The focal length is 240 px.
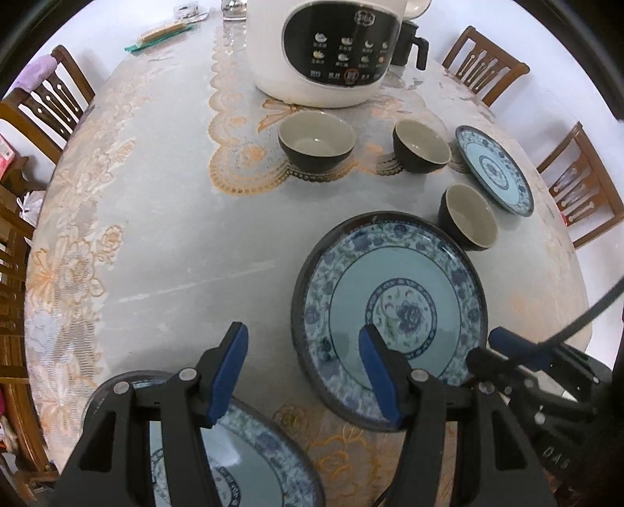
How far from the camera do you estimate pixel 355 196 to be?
0.595 feet

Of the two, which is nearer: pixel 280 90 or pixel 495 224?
pixel 495 224

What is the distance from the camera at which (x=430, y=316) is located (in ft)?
0.488

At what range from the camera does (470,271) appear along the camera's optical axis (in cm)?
15.1

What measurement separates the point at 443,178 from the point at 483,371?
187 mm

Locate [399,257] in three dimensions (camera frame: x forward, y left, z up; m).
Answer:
(0.160, -0.069, 0.006)

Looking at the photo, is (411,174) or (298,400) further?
(411,174)

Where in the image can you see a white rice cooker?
(323, 50)

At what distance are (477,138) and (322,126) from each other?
251 millimetres

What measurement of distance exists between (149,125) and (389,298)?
30.1cm

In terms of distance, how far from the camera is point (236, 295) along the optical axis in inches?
5.83

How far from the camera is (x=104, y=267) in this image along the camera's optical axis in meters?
0.144

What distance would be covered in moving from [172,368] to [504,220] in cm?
34.4

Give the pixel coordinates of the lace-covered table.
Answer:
(156, 241)

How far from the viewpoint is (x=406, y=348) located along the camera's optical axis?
141 millimetres

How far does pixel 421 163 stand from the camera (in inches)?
6.74

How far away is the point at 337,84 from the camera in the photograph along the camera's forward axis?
0.569 ft

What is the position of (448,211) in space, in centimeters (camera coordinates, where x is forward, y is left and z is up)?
(14.7, -10.7, 4.0)

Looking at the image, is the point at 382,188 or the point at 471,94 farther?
the point at 471,94
